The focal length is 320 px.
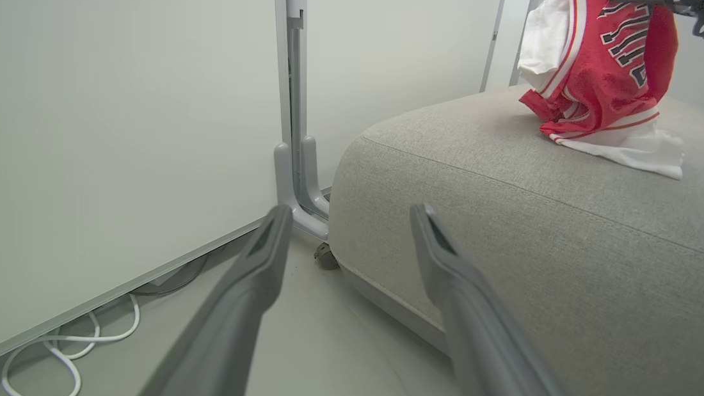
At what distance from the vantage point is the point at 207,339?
0.06m

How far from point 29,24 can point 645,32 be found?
69.2cm

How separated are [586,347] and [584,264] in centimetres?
8.7

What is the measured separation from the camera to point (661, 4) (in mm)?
289

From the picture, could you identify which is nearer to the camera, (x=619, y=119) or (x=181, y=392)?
(x=181, y=392)

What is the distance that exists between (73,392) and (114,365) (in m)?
0.06

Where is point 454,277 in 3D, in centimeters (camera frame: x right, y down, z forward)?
(2.2, 1.7, 6.8)

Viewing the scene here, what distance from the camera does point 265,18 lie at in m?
0.56

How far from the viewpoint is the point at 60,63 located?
376 millimetres

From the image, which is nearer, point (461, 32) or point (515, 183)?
point (515, 183)

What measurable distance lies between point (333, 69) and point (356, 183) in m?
0.39

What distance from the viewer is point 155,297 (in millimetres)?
615

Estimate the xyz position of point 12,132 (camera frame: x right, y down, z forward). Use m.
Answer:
(-0.411, -0.080, 0.364)

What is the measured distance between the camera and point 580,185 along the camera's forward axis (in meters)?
0.31

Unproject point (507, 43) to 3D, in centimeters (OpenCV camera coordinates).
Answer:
(65.1, -64.5, 125.5)

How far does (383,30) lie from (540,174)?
2.079 feet

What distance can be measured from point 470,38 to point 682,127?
86.4cm

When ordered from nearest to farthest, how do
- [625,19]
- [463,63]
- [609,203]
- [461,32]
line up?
[609,203] → [625,19] → [461,32] → [463,63]

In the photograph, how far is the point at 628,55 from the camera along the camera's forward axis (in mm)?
318

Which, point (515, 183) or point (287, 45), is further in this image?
point (287, 45)

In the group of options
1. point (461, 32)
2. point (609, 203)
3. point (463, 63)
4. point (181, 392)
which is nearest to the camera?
point (181, 392)

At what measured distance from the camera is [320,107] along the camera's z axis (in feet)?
2.45

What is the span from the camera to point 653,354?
0.26m
